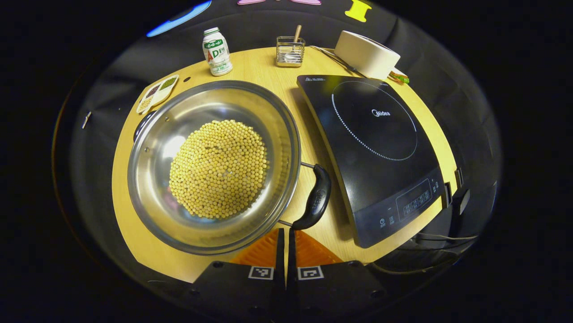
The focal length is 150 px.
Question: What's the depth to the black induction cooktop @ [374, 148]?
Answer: 0.185 metres

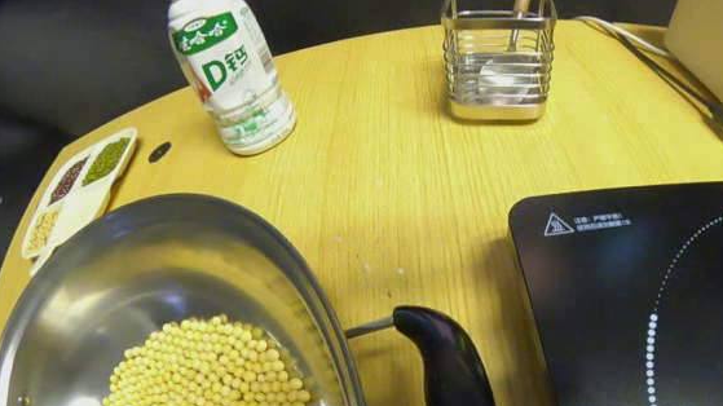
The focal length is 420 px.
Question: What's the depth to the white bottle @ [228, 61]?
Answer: 0.283 metres

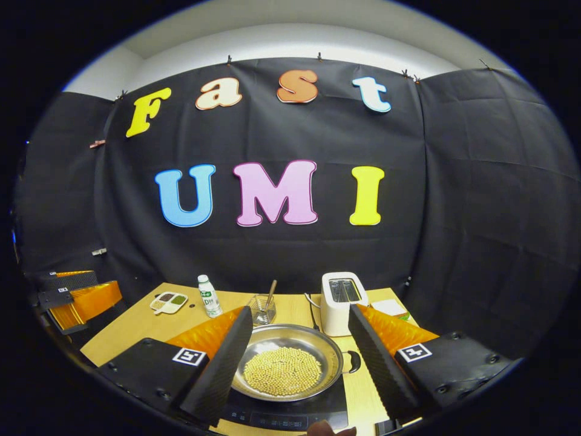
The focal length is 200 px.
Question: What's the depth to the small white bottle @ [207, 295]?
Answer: 0.601 metres

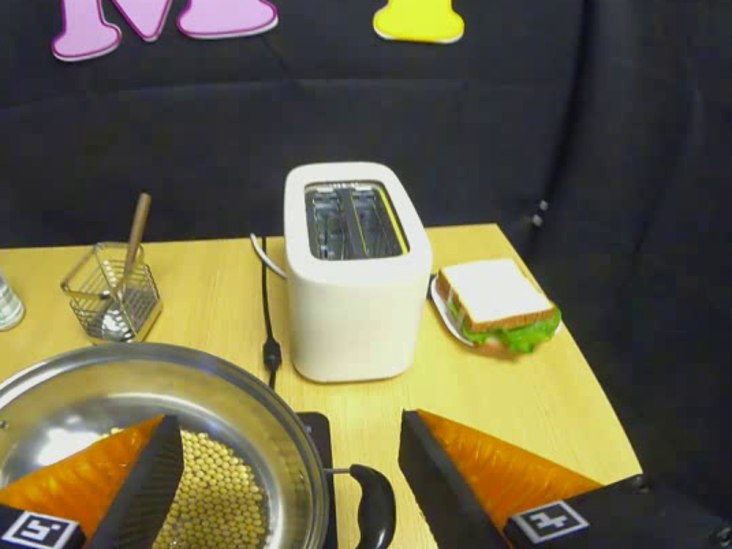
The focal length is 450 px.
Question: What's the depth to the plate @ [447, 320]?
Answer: 0.509 metres

